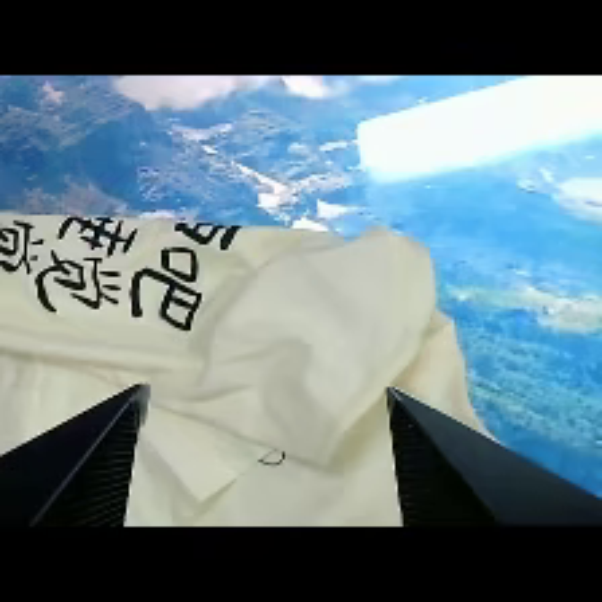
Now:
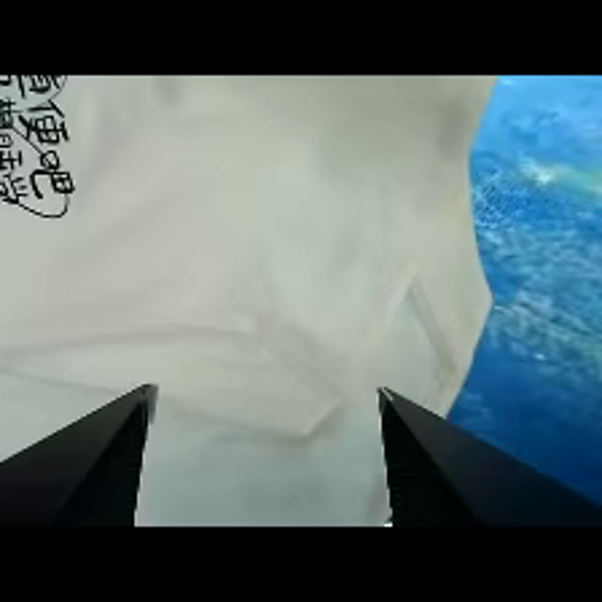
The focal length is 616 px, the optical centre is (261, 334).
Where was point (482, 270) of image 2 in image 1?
[459, 350]
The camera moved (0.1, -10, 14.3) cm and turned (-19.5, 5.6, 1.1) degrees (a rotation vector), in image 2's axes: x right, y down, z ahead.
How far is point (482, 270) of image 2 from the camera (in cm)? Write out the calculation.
Match in image 1: (459, 350)
Lens distortion: small
Without the rotation = (459, 350) rotated by (19.5, -5.6, -1.1) degrees = (400, 133)
Parallax in y = 133 - 270 = -137 px
Pixels from centre = 133 - 334 = -201 px
Depth = (focal length * move down - pixels from centre * move ahead) / parallax = (616 * (-10) - (-201) * 14.3) / (-137) = (-6160 - (-2874.3)) / (-137) = -3285.7 / (-137) = 24.0 cm
